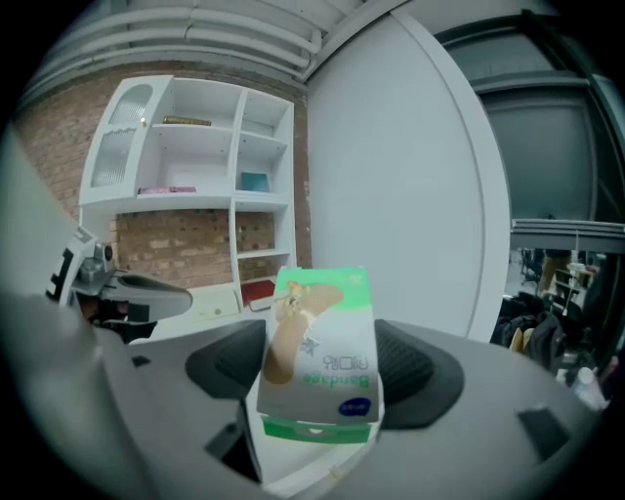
Locate any box with one point. Answer "none" if you can't see it. (321, 353)
